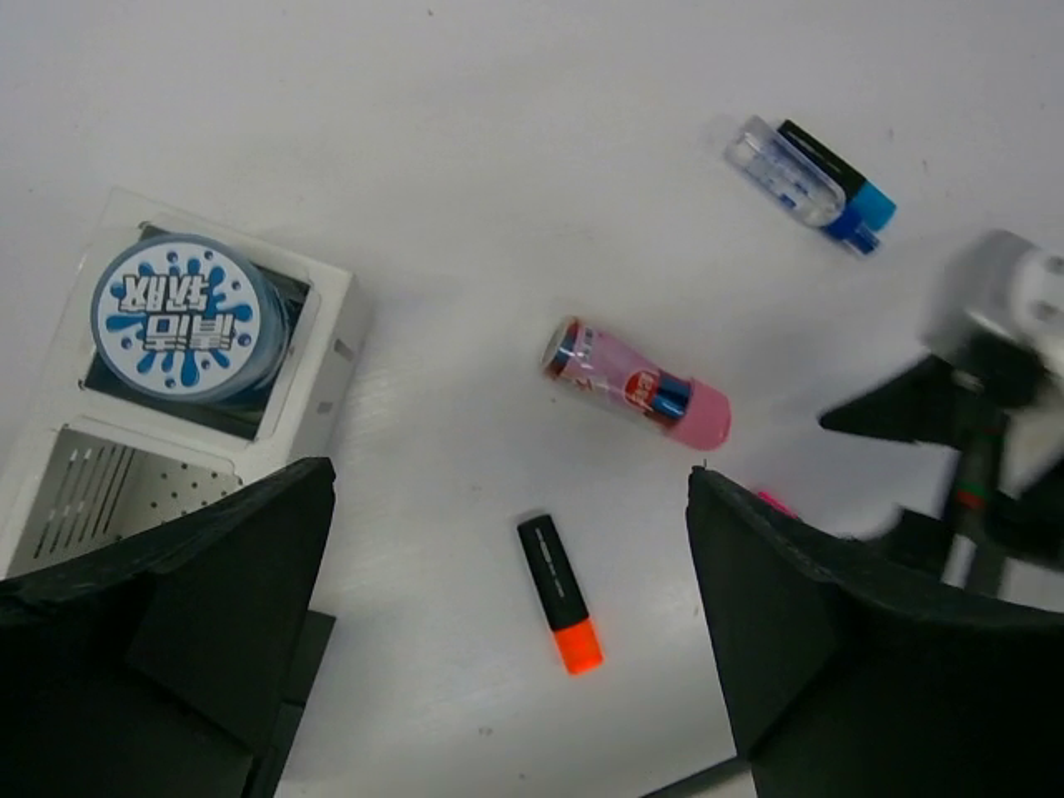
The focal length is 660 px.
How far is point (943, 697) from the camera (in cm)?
5.7
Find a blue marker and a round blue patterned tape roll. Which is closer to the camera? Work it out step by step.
Blue marker: pixel (845, 173), depth: about 46.5 cm
Round blue patterned tape roll: pixel (187, 316), depth: about 24.6 cm
Comparison: 24.6 < 46.5
Answer: round blue patterned tape roll
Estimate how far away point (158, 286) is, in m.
0.244
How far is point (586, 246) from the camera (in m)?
0.446
